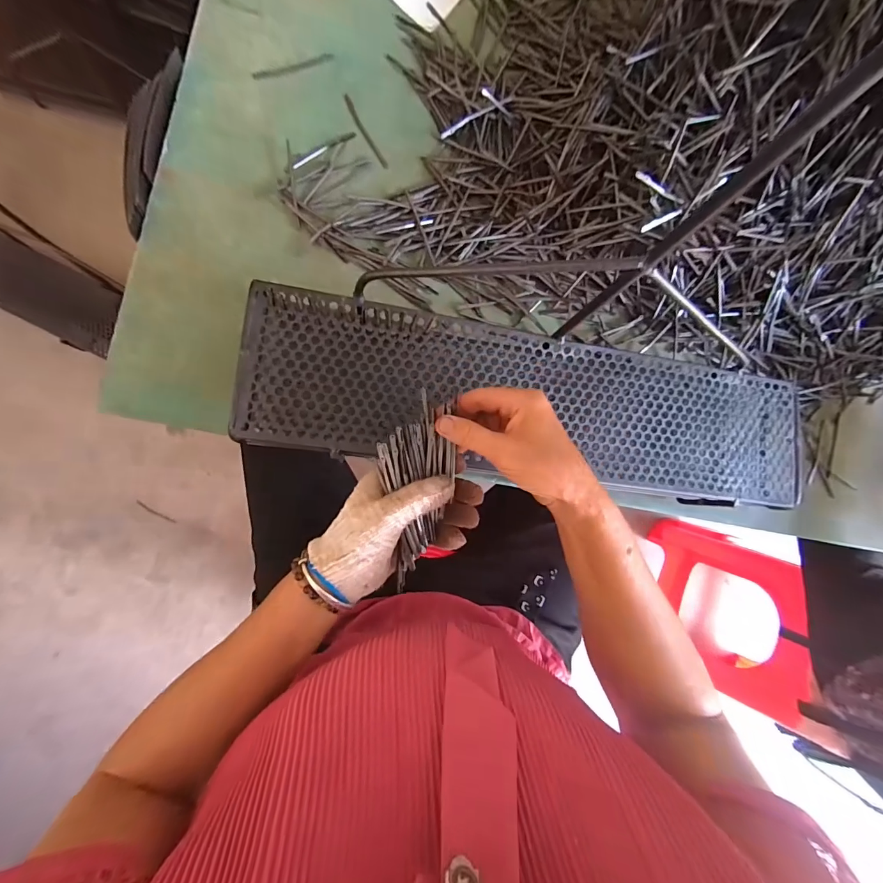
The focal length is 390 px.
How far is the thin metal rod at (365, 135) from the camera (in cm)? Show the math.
Edges: (343, 94), (386, 168)
Real span ≈ 10.4 cm
Span in the image = √((386 − 343)² + (168 − 94)²) = 86 px
Depth = focal length × real span ÷ span in the image = 390 × 10.4 ÷ 86 = 47.2 cm
